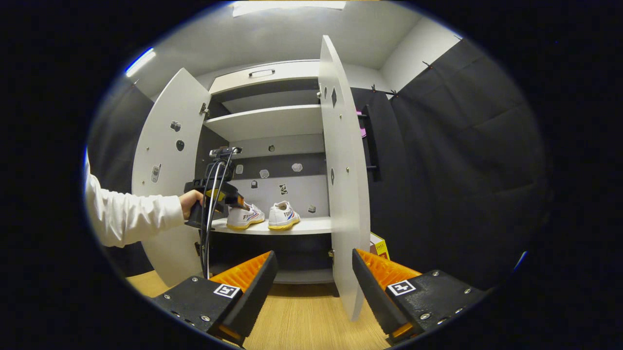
What's the range from the camera to the spot at (345,119)? Round it.
Answer:
about 20 cm
What's the range from the camera to the spot at (304,265)? Round it.
Answer:
about 49 cm
What's the range from the camera to the spot at (220,261)? Round it.
Answer:
about 46 cm
What's the range from the camera to the spot at (227,256)? Round it.
Answer:
about 52 cm
What's the range from the camera to the spot at (289,139)? Round it.
Answer:
about 76 cm
What's the range from the camera to the spot at (297,131)? Round it.
Answer:
about 71 cm
how far away is the spot at (394,114) from the camera in this shot
Round it.
Answer:
about 97 cm
Next, the distance between the spot at (394,114) and the spot at (220,261). Round it.
Answer:
about 145 cm
